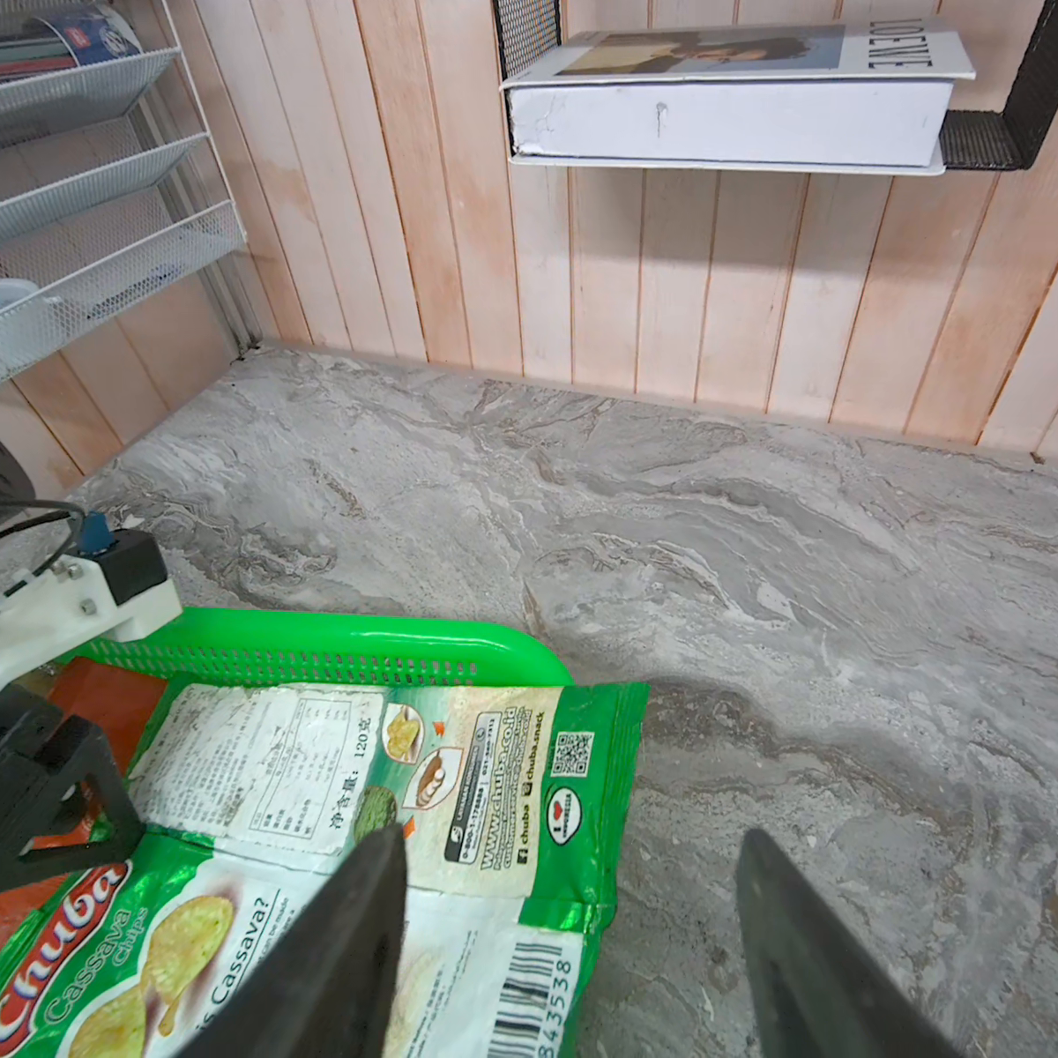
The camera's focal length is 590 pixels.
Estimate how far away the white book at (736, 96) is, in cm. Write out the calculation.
True size ≈ 25.8 cm
Endpoints: (506, 96), (949, 96)
Apparent size = 949 - 506 = 443 px
Depth = focal length × true size / apparent size = 590 × 25.8 / 443 = 34.4 cm
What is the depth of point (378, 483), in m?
0.588
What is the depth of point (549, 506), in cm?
54.6
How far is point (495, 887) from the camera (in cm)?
26.5
